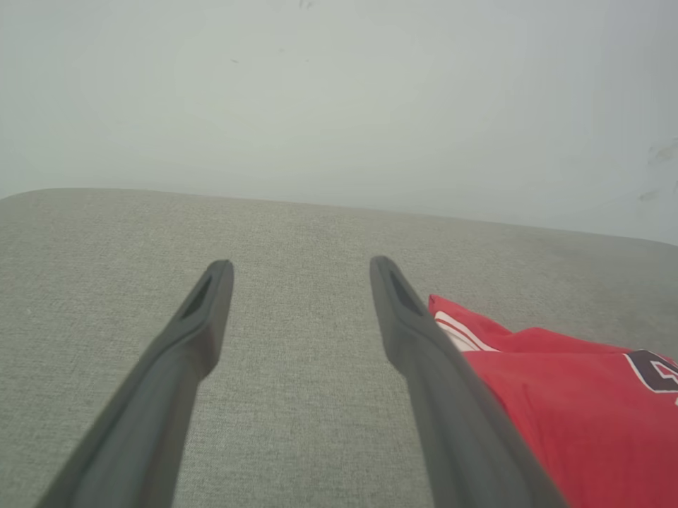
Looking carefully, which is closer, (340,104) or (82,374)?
(82,374)

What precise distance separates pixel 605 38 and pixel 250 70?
0.60 metres

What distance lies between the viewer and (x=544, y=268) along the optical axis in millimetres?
418

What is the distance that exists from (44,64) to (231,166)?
34.4 centimetres

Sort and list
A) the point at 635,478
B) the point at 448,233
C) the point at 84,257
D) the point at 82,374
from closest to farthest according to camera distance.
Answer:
1. the point at 635,478
2. the point at 82,374
3. the point at 84,257
4. the point at 448,233

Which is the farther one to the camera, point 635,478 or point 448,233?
point 448,233

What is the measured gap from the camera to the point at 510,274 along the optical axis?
15.53 inches

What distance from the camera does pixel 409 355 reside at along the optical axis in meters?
0.08

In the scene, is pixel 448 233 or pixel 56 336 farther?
pixel 448 233

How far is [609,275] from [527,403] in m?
0.32

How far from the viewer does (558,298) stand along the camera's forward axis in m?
0.37

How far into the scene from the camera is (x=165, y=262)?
1.074 ft

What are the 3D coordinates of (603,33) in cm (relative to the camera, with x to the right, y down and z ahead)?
(44.0, -36.7, 56.8)

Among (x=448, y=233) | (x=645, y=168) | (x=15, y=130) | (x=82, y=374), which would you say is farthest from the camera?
(x=645, y=168)

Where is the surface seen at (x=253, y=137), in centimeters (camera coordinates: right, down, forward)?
(-15.5, -21.2, 61.5)

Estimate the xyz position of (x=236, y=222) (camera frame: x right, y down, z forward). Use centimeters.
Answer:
(-12.6, -3.9, 42.0)

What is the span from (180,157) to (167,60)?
0.540 ft

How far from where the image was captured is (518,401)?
0.686 ft

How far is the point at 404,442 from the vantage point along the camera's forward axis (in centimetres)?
22.4

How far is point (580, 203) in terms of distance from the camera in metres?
0.75

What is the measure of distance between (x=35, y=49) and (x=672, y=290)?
0.98 meters

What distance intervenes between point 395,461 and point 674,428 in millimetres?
162

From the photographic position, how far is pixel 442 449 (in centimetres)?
6.0
